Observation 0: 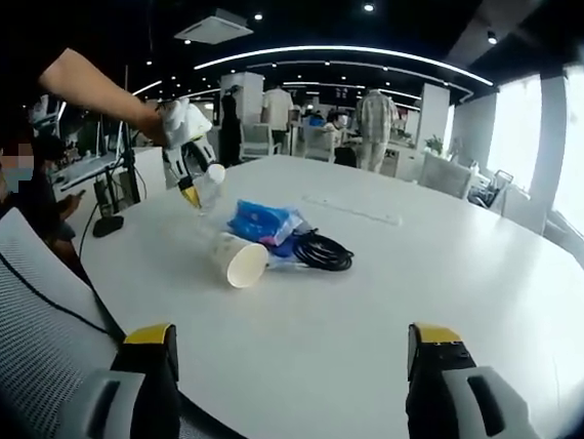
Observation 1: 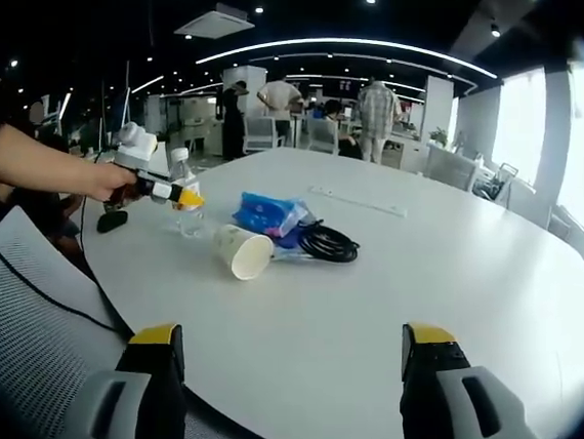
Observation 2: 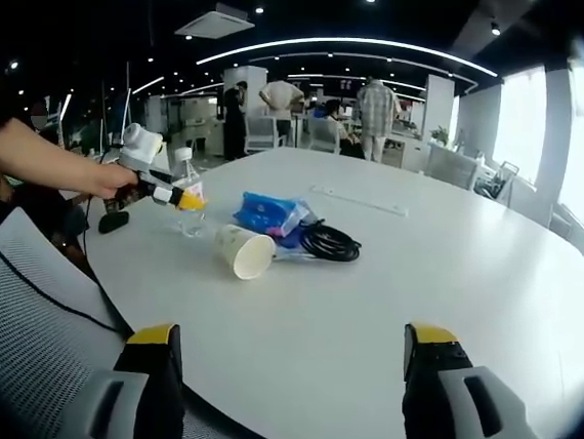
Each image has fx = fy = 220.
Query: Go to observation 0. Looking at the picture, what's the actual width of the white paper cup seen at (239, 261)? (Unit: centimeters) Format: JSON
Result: {"answer_cm": 8.6}
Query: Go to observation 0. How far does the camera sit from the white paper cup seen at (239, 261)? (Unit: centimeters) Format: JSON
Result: {"answer_cm": 30.5}
